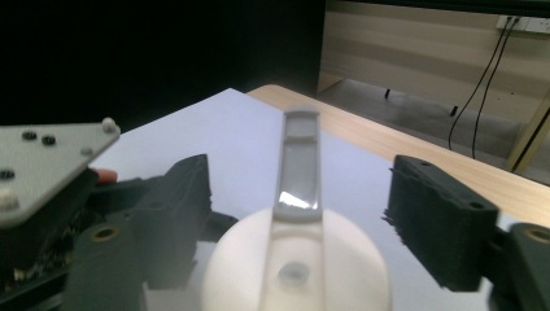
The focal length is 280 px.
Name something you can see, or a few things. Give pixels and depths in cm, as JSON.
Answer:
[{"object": "lid", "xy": [295, 272], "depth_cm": 11.7}]

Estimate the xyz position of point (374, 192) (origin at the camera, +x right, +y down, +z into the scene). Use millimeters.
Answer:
(108, 41, 306)

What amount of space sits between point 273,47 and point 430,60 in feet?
2.322

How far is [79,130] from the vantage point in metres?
0.122

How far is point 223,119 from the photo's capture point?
448 mm

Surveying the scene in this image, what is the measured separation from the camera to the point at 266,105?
47.8cm

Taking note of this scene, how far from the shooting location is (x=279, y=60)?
43.09 inches

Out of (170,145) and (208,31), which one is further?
(208,31)

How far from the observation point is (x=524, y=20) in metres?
0.970

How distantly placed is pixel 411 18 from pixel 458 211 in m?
1.367

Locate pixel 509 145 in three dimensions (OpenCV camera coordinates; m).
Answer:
(1.168, -0.047, 1.392)

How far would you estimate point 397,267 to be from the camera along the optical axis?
23.6 centimetres

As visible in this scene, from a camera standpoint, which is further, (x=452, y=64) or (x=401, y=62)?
(x=401, y=62)

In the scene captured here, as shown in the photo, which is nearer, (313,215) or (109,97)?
(313,215)

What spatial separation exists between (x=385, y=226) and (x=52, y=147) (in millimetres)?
262

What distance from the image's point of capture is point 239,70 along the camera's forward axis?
95.3 cm

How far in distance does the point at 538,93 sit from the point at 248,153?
1.258 metres

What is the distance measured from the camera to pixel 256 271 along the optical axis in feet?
0.387
